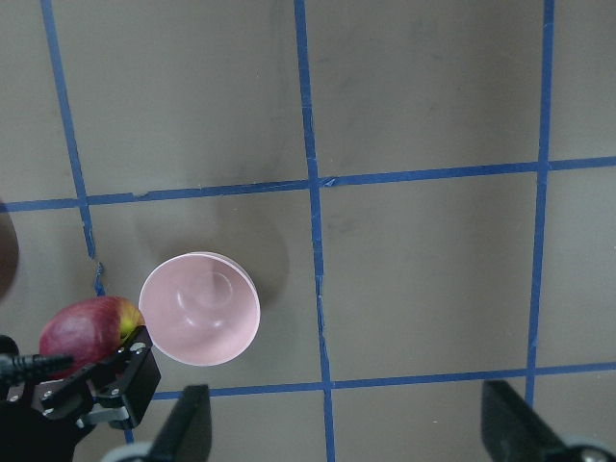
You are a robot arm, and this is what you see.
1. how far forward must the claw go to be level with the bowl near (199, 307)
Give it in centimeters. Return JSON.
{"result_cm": 33.4}
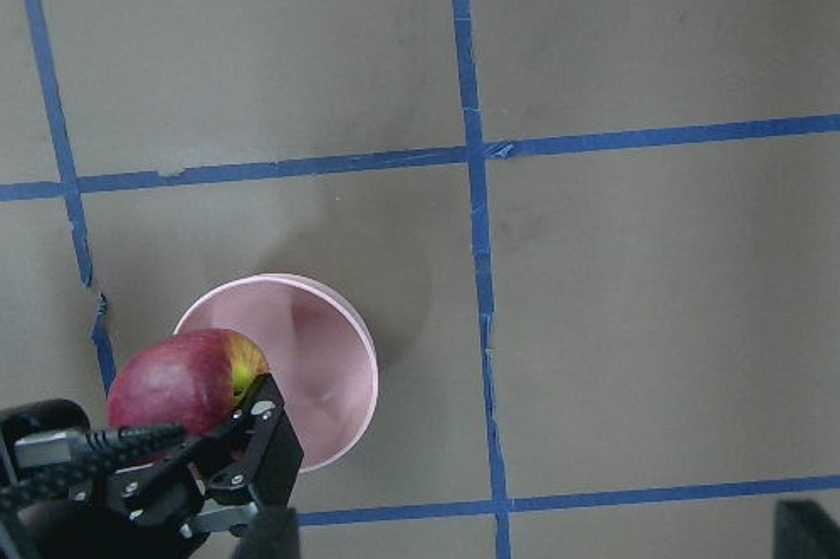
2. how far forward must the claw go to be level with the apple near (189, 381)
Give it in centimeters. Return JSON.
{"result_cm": 18.3}
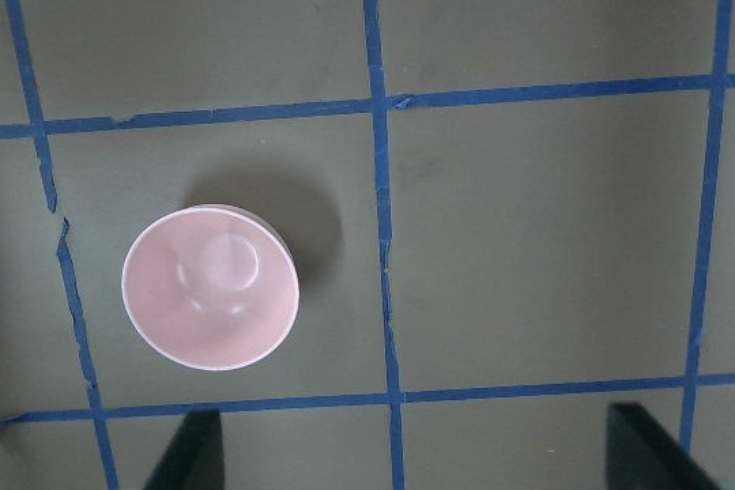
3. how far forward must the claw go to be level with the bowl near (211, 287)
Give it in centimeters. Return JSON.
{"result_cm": 31.6}
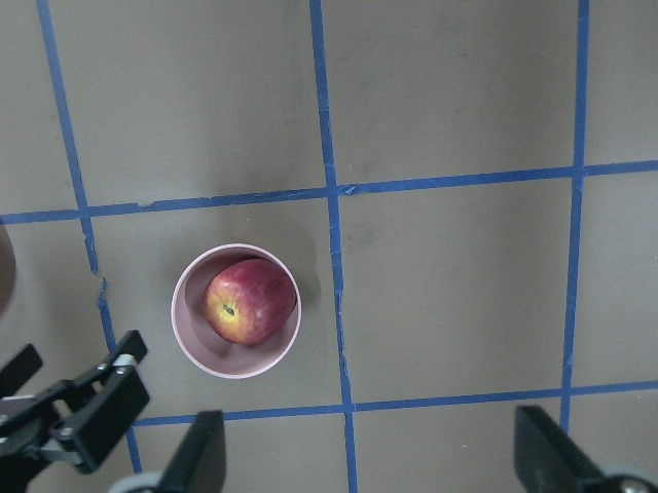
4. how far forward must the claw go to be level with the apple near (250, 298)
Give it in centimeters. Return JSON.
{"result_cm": 26.6}
